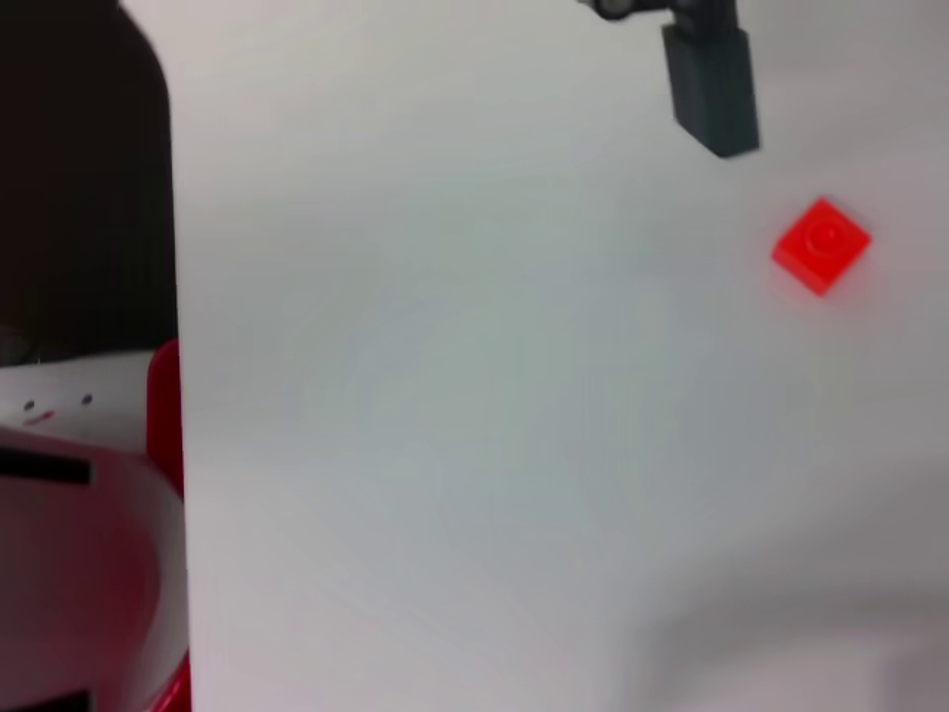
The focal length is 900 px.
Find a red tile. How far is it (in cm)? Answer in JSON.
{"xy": [819, 245], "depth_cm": 21.3}
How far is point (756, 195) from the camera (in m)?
0.227
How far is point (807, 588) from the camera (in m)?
0.208
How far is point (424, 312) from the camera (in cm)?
23.9
